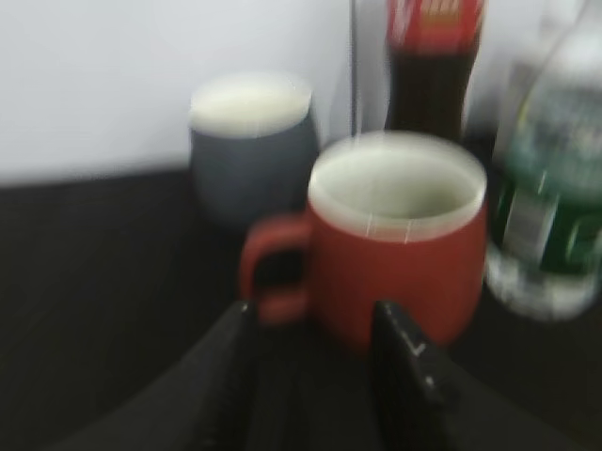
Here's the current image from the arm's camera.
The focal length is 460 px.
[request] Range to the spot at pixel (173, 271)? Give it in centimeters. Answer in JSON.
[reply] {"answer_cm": 28.7}
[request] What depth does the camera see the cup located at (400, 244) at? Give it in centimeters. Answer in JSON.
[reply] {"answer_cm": 17.9}
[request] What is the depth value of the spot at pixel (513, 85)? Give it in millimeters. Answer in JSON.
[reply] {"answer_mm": 307}
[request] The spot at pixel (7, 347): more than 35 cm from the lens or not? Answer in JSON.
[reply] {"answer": false}
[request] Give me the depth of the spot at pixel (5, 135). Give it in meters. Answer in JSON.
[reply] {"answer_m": 0.385}
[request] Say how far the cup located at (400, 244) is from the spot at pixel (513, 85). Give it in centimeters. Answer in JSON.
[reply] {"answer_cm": 18.9}
